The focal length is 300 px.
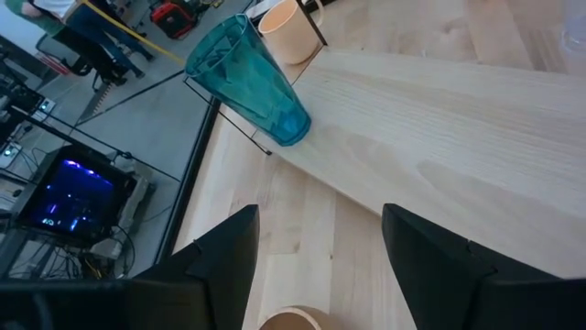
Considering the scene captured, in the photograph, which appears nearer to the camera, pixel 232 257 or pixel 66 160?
pixel 232 257

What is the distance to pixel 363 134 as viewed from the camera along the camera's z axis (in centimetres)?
34.8

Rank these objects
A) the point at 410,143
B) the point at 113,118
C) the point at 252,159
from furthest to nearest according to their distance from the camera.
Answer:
the point at 113,118 → the point at 252,159 → the point at 410,143

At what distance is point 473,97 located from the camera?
29.7 cm

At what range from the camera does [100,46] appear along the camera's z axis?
11.897ft

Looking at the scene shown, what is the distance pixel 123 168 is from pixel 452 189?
2.523m

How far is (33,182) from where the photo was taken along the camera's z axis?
1.782 m

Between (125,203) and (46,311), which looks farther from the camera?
(125,203)

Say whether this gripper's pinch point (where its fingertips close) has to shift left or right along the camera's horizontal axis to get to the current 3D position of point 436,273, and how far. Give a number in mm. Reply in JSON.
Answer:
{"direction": "right", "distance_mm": 25}

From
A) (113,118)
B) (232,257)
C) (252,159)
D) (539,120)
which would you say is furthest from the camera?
(113,118)

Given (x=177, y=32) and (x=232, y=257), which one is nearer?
(x=232, y=257)

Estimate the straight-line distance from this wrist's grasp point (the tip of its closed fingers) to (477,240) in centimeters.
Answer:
18.3

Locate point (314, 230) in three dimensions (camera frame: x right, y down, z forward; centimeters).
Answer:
(2.4, 7.8, 37.0)

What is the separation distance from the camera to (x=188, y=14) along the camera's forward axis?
3706 millimetres

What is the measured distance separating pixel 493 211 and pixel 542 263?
1.84 inches

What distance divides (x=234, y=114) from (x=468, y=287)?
588 mm

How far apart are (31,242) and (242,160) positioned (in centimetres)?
244.0

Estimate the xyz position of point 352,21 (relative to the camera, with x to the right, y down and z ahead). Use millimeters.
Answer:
(107, -276, 556)

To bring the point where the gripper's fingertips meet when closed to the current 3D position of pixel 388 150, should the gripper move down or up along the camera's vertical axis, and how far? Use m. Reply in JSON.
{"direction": "up", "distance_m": 0.037}

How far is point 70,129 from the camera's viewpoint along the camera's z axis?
12.955 feet

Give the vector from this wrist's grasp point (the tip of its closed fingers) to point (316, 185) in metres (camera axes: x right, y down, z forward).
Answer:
(0.018, 0.005, 0.295)

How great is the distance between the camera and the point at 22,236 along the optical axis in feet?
6.016

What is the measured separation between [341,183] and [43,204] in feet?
7.083

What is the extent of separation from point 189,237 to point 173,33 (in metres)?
4.053

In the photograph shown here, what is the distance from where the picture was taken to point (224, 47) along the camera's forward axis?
0.341 m

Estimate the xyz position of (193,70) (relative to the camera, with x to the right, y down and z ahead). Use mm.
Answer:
(-111, -107, 323)

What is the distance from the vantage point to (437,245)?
73mm
